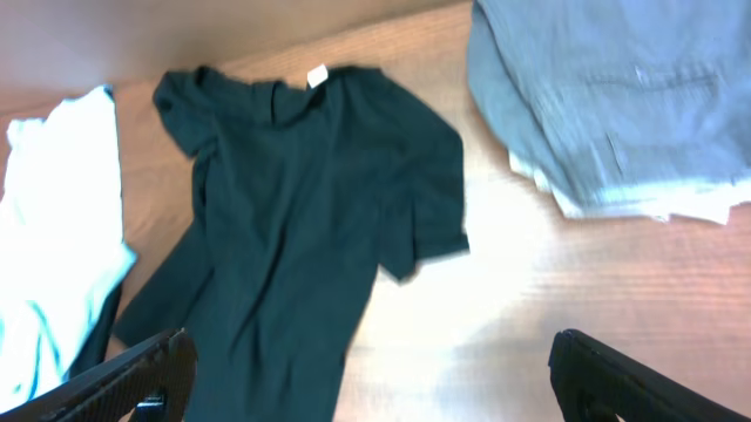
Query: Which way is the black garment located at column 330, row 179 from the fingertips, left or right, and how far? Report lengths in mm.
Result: left by 58
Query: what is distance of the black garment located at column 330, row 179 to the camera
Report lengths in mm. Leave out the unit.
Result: 505
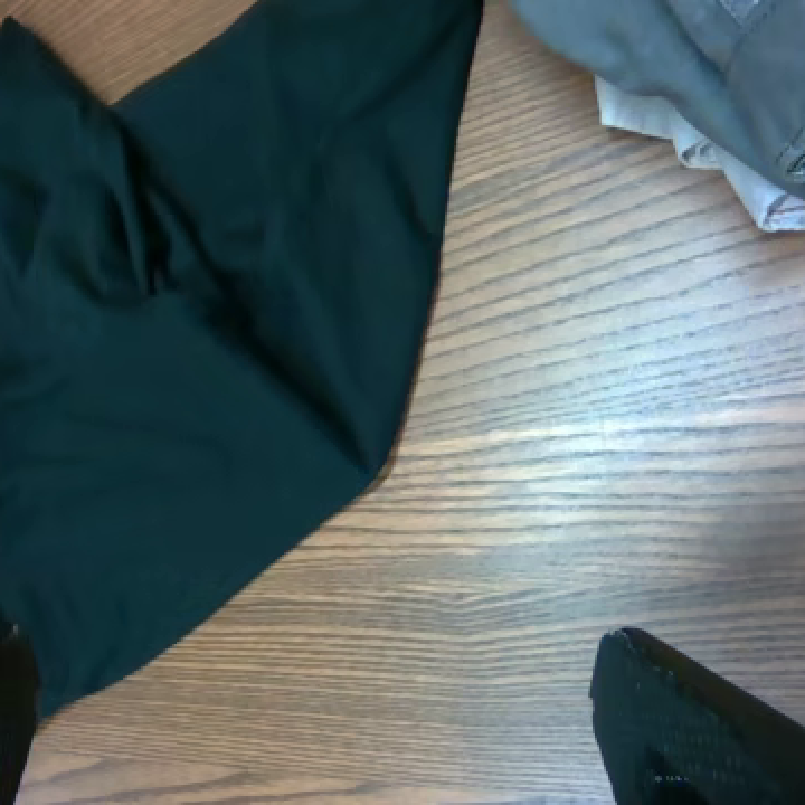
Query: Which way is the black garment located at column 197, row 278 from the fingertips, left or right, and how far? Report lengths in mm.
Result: left by 68
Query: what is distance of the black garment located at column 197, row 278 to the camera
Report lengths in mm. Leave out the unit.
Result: 411
